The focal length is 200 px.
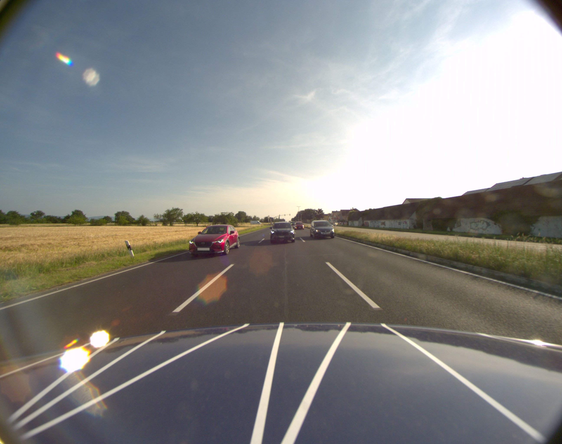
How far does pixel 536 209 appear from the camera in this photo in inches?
889

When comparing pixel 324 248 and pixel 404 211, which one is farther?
pixel 404 211

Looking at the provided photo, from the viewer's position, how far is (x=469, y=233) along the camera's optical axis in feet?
86.3

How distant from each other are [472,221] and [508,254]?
33.8m

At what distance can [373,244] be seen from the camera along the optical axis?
12.0 m

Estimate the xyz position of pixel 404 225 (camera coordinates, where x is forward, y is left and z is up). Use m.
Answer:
(48.01, -29.87, -0.26)

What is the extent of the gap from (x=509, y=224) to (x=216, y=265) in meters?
35.1

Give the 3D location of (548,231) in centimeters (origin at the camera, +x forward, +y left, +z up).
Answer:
(2130, -2879, -76)

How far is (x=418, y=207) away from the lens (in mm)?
45936

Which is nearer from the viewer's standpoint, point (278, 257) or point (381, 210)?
point (278, 257)

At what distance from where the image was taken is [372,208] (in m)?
73.0

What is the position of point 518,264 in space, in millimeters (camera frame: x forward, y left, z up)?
(5070, -6072, -1024)

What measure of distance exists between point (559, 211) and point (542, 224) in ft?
6.30

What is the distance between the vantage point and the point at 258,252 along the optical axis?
36.2 feet

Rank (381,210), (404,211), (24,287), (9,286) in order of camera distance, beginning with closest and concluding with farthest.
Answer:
(24,287) → (9,286) → (404,211) → (381,210)

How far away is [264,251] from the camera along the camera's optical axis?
37.9 ft

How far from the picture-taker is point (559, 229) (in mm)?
20470

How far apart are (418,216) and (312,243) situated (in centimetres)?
4304

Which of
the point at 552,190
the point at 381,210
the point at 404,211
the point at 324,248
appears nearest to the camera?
the point at 324,248

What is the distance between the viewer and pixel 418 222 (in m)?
45.7

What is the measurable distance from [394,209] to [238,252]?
56561 mm

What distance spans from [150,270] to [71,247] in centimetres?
1374
